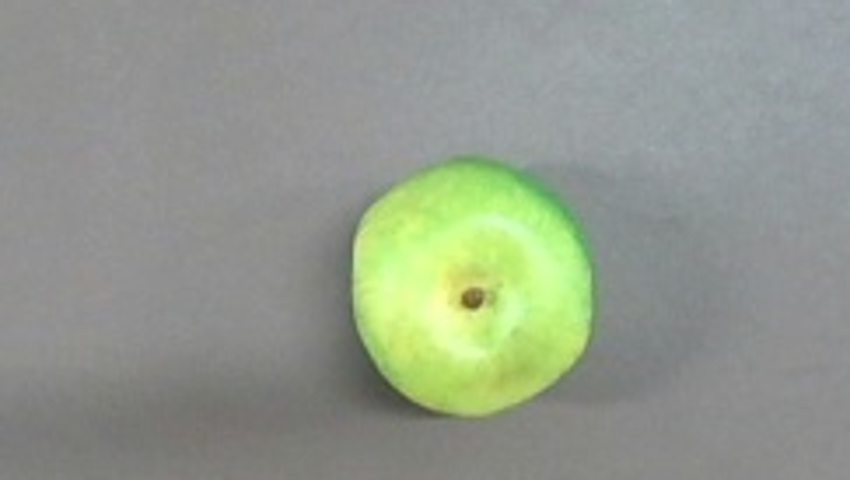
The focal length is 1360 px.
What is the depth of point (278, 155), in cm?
46.0
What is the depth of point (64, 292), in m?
0.471
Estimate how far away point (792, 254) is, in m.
0.458
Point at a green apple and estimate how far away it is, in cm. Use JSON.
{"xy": [473, 282], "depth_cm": 40.0}
